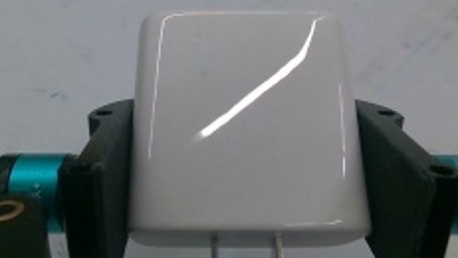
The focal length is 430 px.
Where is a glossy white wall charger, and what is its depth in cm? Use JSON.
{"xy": [246, 163], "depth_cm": 9.0}
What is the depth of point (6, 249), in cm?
6.1
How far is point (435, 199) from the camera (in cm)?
7.2
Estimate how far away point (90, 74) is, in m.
0.202
